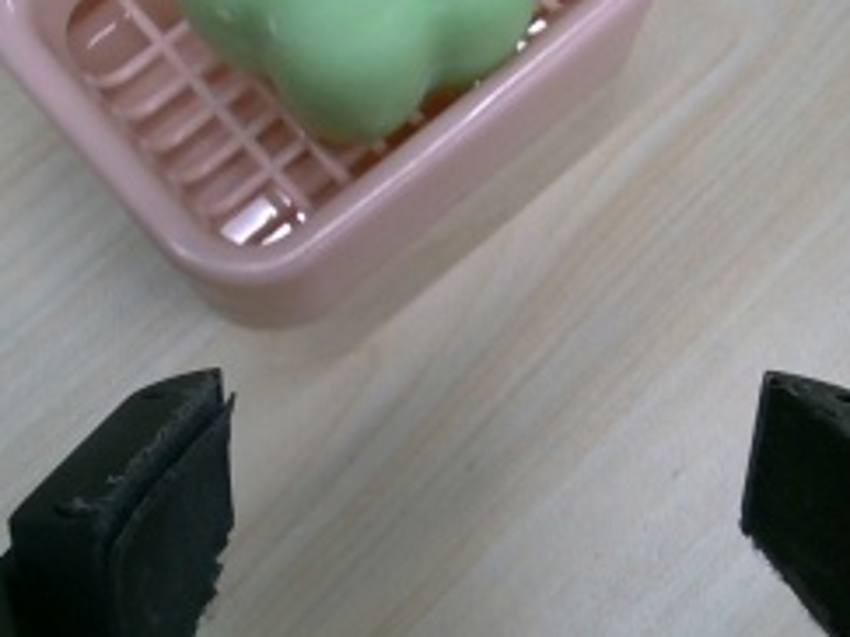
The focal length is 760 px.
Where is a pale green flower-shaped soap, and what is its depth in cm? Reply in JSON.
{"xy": [369, 29], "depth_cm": 12.3}
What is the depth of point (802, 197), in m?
0.177
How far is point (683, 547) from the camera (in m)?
0.166
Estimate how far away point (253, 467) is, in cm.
16.3
